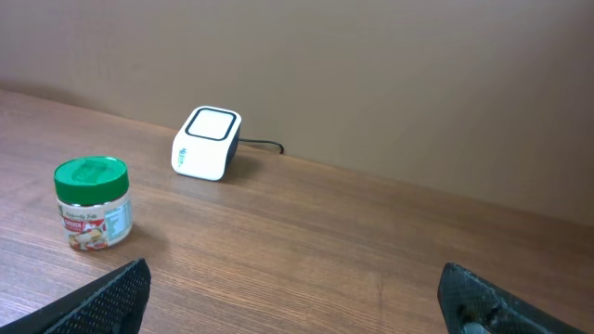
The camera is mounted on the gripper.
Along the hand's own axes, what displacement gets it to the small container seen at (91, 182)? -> Left: 20.1 cm / down: 6.6 cm / forward: 18.8 cm
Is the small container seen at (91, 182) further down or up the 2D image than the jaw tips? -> Up
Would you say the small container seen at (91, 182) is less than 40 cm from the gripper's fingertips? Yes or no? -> Yes
